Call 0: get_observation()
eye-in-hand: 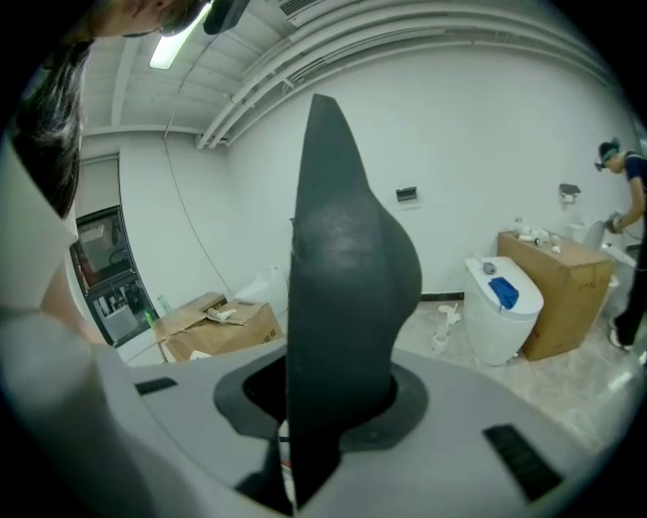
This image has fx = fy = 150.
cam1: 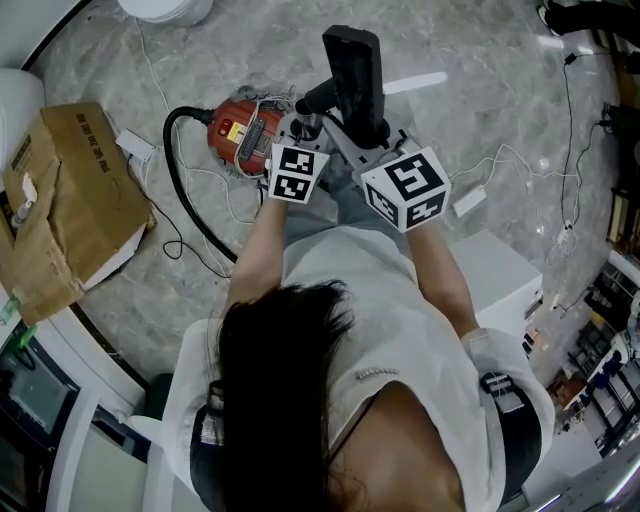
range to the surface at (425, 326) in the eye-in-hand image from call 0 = 109.0cm
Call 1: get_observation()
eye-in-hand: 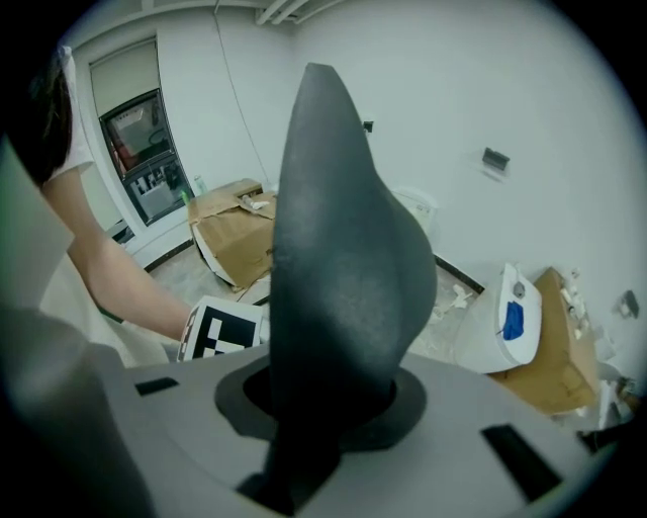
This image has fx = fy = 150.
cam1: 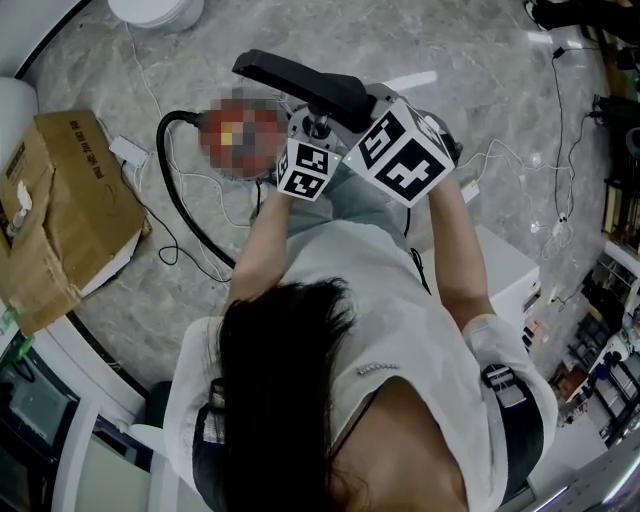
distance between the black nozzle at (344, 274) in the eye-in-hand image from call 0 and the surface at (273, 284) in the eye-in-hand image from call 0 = 178.5cm
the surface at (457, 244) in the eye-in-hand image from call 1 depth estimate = 109.3cm
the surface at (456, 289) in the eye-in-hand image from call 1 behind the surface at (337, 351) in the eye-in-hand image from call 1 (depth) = 105.1cm
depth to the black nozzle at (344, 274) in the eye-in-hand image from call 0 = 6.3cm
